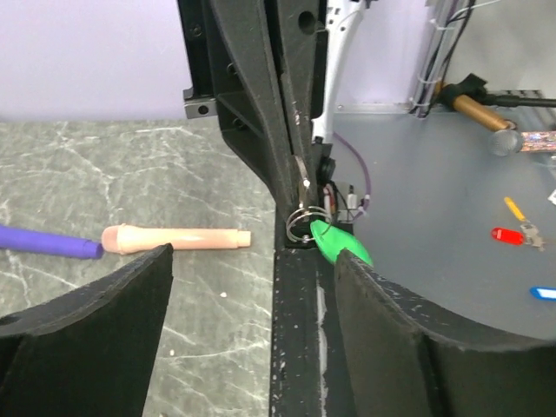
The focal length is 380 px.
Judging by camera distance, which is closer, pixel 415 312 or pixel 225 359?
pixel 415 312

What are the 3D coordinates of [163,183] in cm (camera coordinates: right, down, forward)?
(-21.6, -4.7, 70.5)

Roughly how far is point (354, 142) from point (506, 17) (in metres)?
0.457

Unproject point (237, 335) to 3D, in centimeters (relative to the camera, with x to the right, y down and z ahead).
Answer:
(-5.6, 17.6, 51.6)

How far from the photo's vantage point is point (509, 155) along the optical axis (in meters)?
0.728

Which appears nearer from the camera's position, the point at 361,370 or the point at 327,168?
the point at 361,370

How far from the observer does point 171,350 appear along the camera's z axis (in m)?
0.504

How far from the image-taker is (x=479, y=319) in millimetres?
521

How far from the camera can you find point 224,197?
678 millimetres

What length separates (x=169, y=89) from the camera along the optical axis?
0.825 metres

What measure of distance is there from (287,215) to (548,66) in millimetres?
1051

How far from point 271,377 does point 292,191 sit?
39.5cm

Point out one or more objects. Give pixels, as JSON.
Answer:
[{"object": "thin wire keyring", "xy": [299, 222]}]

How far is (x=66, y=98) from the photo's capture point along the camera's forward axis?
2.753ft

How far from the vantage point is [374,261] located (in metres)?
0.584

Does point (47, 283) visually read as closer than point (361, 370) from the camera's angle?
No

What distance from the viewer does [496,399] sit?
51mm

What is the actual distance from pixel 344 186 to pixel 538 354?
647 millimetres
